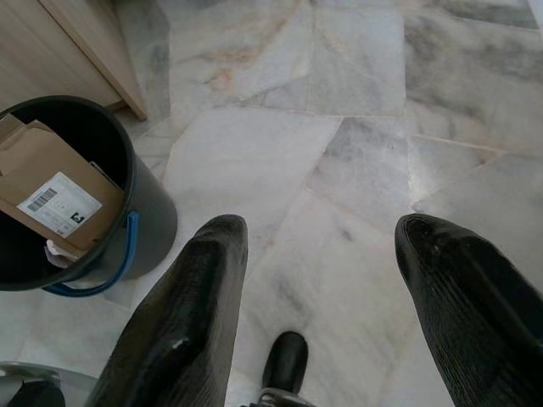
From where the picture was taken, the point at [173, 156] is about 76.5 cm away.
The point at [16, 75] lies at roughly 56.5 cm from the camera.
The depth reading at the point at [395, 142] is 73.1 cm.
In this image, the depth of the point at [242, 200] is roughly 72.0 cm.
